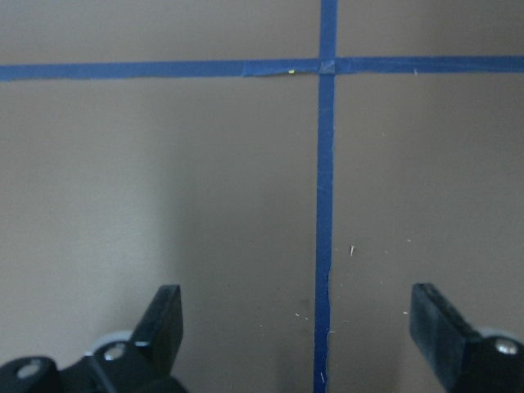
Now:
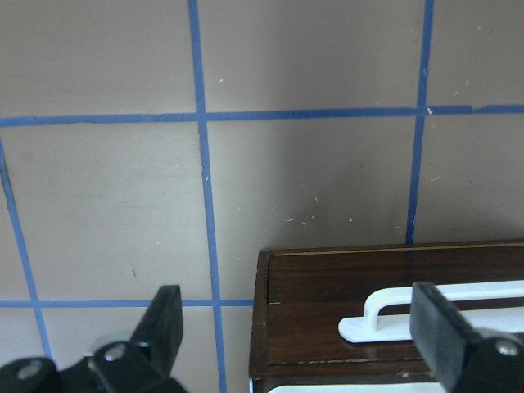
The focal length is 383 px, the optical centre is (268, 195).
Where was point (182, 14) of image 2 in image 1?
out of view
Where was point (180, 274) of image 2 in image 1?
out of view
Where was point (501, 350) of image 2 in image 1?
on the gripper
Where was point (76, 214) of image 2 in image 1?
out of view
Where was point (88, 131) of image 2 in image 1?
out of view
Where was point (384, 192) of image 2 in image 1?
out of view
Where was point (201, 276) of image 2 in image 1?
out of view
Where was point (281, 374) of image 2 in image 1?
out of view
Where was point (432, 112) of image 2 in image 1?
out of view
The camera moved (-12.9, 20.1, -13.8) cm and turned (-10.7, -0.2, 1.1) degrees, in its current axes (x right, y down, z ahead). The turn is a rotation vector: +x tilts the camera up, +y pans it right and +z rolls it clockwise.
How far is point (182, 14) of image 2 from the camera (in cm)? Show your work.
Match in image 1: out of view, so can't triangulate
Depth: about 39.6 cm
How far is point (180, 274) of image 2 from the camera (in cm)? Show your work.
Match in image 1: out of view, so can't triangulate
Depth: about 48.4 cm
